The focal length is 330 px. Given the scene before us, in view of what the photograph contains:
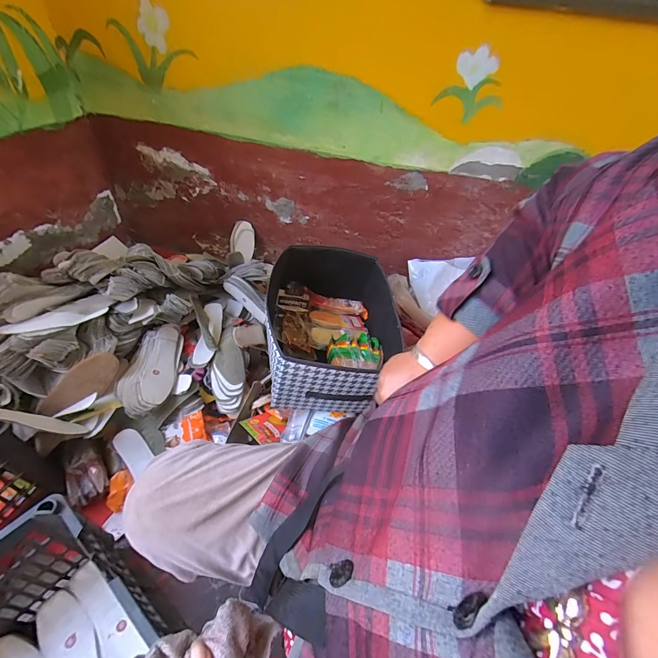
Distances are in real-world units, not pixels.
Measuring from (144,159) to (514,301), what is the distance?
4.836ft

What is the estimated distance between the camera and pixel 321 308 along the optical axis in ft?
3.282

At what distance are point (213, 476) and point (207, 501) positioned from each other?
0.095 ft

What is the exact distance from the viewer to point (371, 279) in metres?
0.985

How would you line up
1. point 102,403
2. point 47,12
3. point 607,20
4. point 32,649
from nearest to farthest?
1. point 32,649
2. point 102,403
3. point 607,20
4. point 47,12

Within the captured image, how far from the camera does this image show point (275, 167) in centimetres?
119.2

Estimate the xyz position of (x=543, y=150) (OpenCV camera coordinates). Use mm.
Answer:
(634, -527, 961)

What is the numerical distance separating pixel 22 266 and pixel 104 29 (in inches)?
31.92

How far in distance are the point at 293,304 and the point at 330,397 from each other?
1.126 ft

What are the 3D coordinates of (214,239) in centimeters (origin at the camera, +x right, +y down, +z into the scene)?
(-50.9, -39.8, 145.1)

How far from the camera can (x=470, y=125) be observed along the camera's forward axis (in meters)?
0.977

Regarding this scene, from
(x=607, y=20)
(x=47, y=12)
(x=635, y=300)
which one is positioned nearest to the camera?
(x=635, y=300)

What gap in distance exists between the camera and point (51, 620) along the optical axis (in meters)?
0.560

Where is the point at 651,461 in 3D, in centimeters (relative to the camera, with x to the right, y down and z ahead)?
(10.2, 4.2, 10.3)

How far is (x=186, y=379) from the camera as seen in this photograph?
2.679ft

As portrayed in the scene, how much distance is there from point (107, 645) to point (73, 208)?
4.449 ft

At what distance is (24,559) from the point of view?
1.665 feet

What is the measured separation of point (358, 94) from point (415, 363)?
982 mm

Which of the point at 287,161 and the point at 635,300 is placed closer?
the point at 635,300

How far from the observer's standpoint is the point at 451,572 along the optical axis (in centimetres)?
15.7

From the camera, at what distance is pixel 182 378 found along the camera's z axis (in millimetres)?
820

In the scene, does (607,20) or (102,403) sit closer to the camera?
(102,403)
